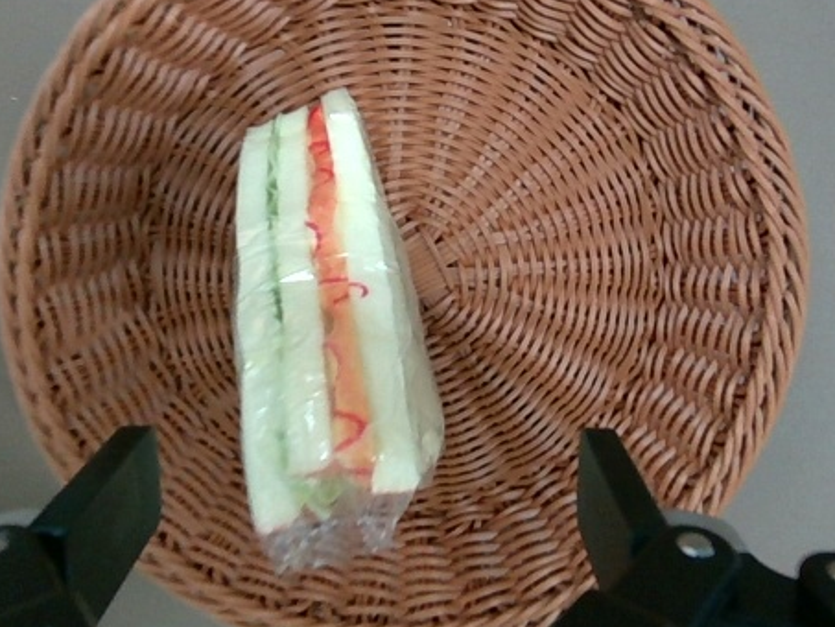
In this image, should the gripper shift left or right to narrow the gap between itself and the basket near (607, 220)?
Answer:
right
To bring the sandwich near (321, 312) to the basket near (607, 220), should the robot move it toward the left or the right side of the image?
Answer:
right
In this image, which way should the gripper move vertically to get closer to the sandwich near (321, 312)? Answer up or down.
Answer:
up
